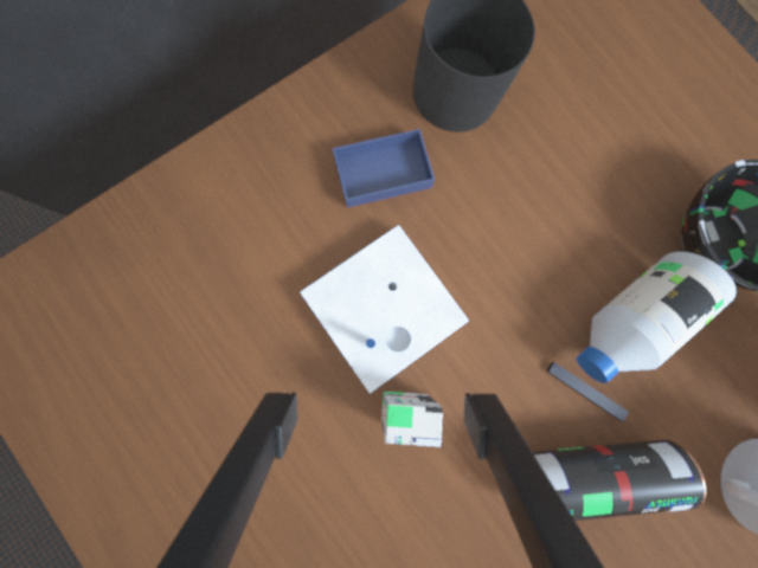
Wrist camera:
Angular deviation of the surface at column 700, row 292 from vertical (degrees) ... 85
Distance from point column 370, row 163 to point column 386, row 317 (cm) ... 16
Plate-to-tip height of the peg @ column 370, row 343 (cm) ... 3
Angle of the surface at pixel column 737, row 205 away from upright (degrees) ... 38
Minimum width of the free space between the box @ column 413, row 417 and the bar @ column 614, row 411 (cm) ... 12
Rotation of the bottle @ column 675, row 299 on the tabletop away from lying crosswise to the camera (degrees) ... 38
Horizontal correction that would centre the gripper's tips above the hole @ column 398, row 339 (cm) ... 4
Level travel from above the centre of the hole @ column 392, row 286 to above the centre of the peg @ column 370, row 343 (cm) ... 5
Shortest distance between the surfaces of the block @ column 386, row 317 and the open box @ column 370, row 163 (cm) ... 3
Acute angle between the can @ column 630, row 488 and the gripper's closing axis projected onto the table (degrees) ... 4
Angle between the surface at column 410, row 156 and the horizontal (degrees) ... 0
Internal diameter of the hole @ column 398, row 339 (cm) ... 2
